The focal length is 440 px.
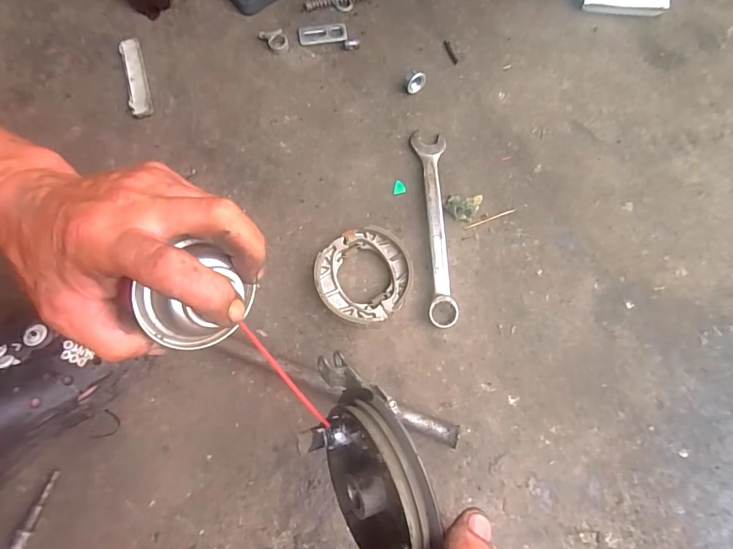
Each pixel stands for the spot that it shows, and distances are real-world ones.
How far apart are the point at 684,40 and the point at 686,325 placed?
37.2 cm

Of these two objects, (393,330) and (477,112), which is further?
(477,112)

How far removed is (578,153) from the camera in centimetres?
51.3

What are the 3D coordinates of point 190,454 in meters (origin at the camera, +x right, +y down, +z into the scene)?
(-0.167, 0.171, 0.418)

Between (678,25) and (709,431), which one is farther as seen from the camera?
(678,25)

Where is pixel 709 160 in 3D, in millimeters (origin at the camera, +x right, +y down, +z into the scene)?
(388, -130, 500)

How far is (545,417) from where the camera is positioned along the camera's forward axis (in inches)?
16.69

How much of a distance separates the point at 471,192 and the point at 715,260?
10.41 inches

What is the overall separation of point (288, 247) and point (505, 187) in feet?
0.836

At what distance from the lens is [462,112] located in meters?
0.534

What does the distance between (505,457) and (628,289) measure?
21.9 cm

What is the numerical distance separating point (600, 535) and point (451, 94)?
48.9 cm

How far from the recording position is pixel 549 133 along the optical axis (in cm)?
52.4

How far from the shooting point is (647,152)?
1.669ft

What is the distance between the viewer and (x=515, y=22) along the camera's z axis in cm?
56.4

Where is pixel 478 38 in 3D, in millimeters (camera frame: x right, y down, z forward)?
(142, -299, 559)

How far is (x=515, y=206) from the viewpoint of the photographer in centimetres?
49.6

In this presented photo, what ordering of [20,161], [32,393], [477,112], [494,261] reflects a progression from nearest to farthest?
[20,161] < [32,393] < [494,261] < [477,112]

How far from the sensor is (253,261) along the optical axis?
229mm

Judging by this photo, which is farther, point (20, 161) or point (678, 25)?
point (678, 25)

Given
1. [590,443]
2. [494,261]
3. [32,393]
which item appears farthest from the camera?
[494,261]

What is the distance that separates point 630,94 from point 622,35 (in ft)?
0.294

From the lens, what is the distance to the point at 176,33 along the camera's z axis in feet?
1.880
